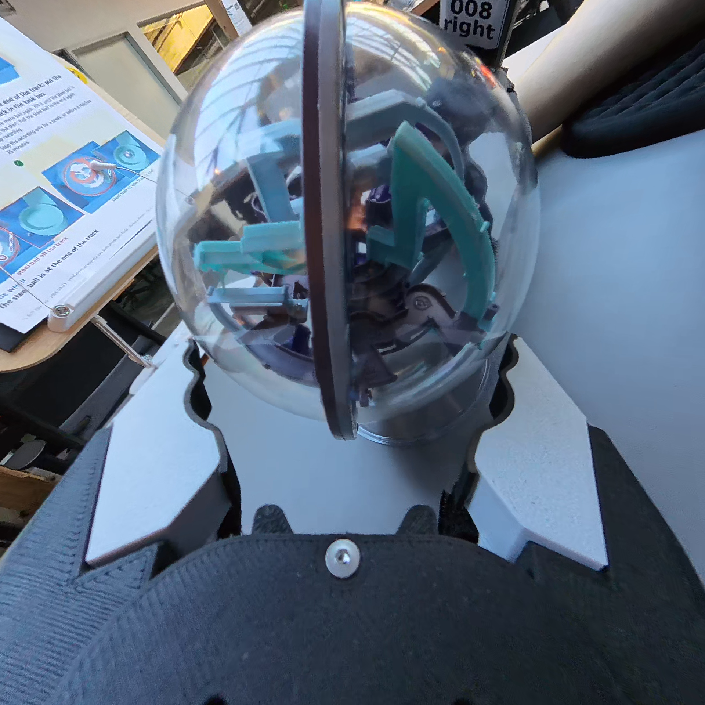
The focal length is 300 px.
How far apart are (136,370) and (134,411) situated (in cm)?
128.3

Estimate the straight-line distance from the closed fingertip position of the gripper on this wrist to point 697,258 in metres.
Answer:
0.183

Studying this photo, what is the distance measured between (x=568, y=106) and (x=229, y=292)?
0.345 meters

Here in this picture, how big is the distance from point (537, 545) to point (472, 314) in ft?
0.188

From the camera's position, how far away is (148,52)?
12.914 feet

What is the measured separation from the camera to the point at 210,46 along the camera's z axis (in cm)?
471.9

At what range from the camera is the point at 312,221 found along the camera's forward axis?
6.4 cm

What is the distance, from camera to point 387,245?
0.078m

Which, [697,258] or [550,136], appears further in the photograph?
[550,136]

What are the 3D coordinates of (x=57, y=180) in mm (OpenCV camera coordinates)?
(-315, -183, 316)

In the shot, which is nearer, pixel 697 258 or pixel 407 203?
pixel 407 203

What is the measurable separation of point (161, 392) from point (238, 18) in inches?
210.26

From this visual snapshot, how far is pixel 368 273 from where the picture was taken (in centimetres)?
8.0

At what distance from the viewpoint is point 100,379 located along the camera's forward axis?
103.5 cm

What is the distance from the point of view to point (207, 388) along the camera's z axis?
34.3cm

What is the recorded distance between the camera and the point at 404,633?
42 millimetres

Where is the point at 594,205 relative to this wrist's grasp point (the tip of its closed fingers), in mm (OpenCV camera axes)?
(172, -90, 57)

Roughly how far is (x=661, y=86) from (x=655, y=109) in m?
0.036

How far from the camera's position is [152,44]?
417.1 centimetres

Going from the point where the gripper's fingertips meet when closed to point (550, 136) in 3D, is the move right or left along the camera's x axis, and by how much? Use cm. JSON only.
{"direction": "right", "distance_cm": 19.5}

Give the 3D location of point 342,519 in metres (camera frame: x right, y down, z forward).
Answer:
(-0.005, 0.094, 0.167)

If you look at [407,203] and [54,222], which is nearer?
[407,203]

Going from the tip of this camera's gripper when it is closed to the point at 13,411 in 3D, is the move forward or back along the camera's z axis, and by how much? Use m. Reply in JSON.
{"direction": "forward", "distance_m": 0.665}

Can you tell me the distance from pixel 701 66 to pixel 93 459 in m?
0.413

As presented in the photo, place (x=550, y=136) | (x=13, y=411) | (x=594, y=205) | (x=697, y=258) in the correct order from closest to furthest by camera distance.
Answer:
1. (x=697, y=258)
2. (x=594, y=205)
3. (x=550, y=136)
4. (x=13, y=411)

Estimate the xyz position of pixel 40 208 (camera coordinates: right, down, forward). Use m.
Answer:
(-0.318, -0.148, 0.302)

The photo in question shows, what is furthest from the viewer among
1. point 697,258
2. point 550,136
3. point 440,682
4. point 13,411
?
point 13,411
